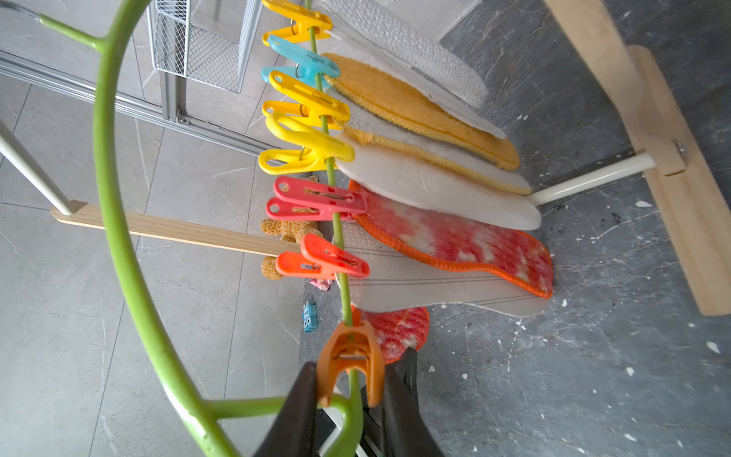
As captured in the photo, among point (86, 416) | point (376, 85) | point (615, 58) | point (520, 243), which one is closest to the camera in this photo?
point (615, 58)

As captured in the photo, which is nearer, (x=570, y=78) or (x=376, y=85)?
(x=376, y=85)

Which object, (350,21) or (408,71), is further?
(408,71)

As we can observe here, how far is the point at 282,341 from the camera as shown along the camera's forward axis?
778 mm

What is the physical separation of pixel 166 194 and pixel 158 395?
46.4 centimetres

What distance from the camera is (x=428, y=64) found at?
236 mm

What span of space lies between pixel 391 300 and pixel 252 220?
733mm

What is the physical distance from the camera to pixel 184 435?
61.8 cm

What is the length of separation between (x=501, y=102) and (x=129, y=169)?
32.77 inches

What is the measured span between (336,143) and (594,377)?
0.985 feet

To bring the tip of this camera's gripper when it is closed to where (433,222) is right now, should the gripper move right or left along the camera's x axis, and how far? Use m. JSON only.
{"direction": "right", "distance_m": 0.061}

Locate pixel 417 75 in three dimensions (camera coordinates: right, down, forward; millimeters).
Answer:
(59, -129, 231)

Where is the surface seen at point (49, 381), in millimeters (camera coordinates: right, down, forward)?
(-618, 290, 522)

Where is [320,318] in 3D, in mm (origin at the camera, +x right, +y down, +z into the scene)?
(-85, 220, 675)

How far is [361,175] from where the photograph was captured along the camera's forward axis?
155 millimetres

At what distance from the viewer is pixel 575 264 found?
0.841ft

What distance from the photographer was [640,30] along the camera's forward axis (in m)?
0.24

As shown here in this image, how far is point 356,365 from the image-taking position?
99 mm

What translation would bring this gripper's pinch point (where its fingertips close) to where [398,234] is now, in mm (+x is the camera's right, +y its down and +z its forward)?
(29, -47, 69)

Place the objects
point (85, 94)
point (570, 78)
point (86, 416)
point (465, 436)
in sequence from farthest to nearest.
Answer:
point (85, 94) → point (86, 416) → point (465, 436) → point (570, 78)

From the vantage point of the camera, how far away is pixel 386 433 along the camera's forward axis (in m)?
0.07

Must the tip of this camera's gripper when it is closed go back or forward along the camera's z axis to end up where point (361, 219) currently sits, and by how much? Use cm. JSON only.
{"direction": "forward", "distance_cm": 5.4}

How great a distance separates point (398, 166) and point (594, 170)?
0.23 meters

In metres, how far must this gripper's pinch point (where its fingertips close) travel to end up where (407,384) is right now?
0.22

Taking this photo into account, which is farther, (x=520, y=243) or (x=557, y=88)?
(x=557, y=88)

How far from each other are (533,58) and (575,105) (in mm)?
88

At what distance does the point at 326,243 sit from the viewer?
4.77 inches
